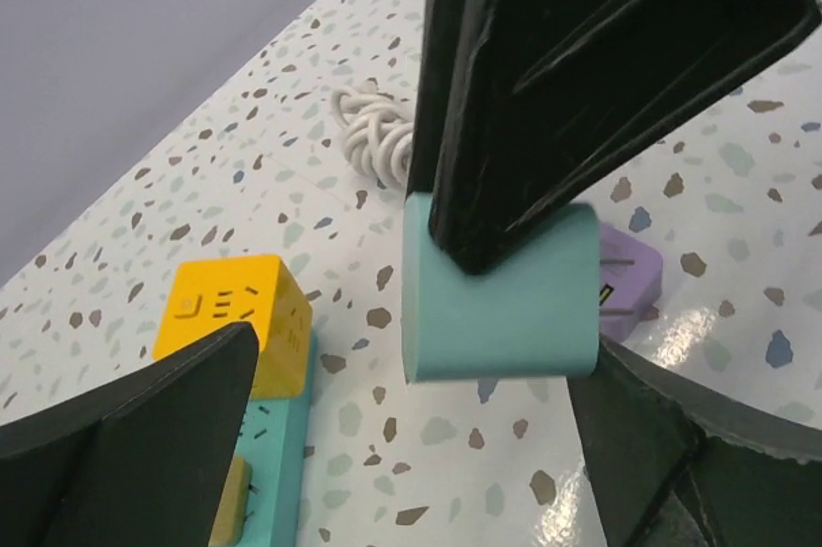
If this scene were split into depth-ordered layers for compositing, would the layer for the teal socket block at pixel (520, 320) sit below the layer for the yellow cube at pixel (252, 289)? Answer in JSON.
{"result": "no"}
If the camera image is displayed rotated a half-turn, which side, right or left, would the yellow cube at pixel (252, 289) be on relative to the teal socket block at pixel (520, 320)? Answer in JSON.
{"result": "right"}
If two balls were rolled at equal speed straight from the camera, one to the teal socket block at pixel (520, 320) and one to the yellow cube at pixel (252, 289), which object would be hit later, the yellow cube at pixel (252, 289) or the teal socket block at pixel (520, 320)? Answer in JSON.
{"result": "the yellow cube"}
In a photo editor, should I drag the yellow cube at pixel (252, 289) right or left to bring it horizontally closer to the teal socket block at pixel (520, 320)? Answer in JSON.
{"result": "right"}
